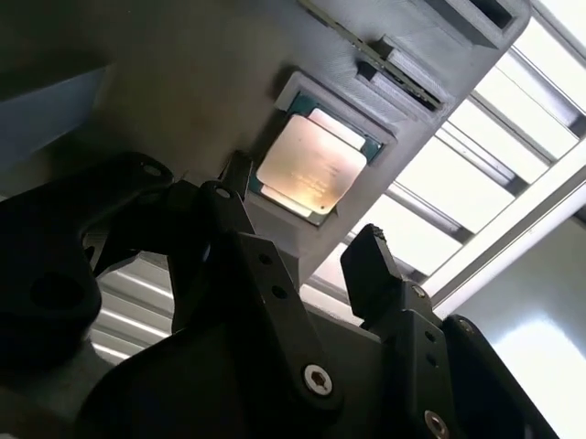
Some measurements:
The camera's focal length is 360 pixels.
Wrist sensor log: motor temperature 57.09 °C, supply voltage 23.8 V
Depth reading at the spot at pixel (519, 146)? Answer in inches. Roughly 7.4 inches
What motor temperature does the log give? 57.09 °C
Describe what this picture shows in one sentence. A black robotic gripper is near a square metallic computer chip sitting in a recess of a grey fixture, with bright slatted panels to the right.
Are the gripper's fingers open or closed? Open
In terms of distance from the camera, does the chip at (311, 165) exceed the spot at pixel (499, 394)? Yes
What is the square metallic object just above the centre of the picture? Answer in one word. Chip
